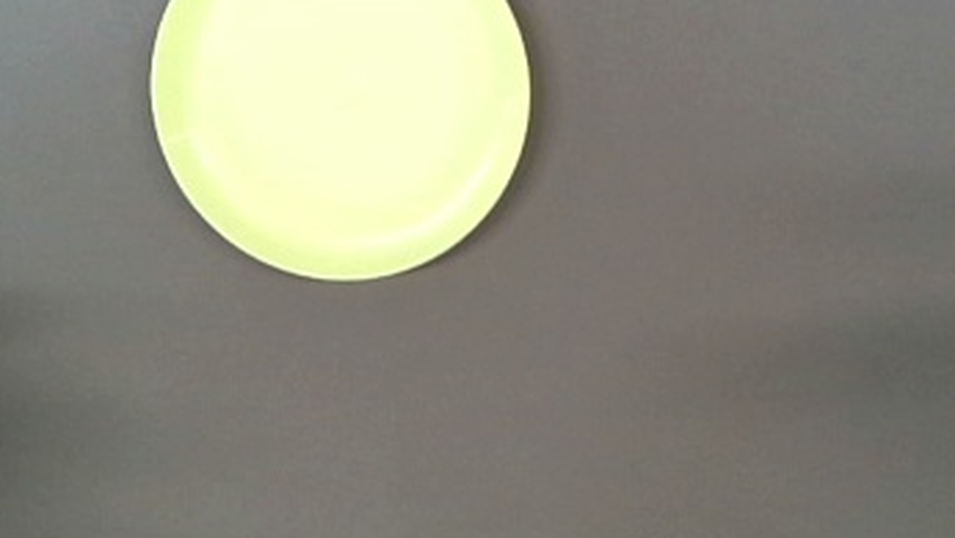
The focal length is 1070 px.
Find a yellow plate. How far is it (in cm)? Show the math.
Position in the image: (340, 62)
Edges: (169, 4), (510, 174)
Size in pixels = √((510 − 169)² + (174 − 4)²) = 381 px
Real size ≈ 18.6 cm
Depth = focal length × real size / size in pixels = 1070 × 18.6 / 381 = 52.2 cm
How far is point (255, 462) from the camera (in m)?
0.58
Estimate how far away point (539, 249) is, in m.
0.55
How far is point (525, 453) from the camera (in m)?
0.57
